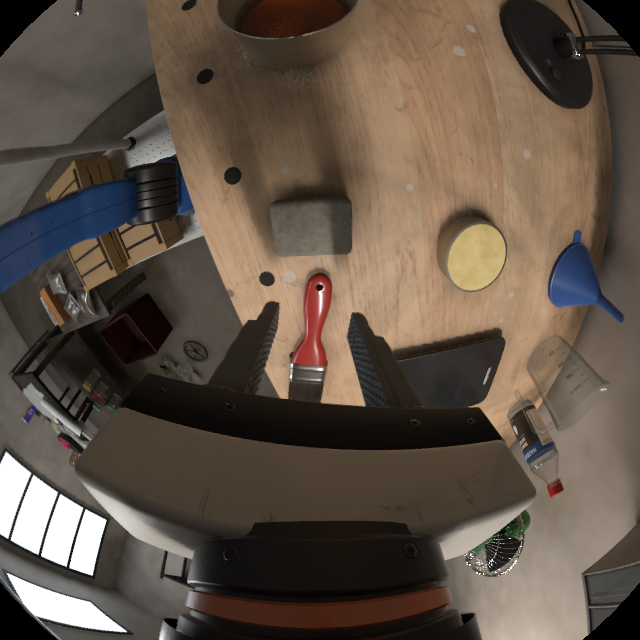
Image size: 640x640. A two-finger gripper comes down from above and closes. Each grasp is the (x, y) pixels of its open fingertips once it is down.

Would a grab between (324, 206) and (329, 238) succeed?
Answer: No

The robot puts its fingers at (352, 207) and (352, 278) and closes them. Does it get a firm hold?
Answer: No

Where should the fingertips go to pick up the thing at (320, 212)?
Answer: [[309, 185], [314, 259]]

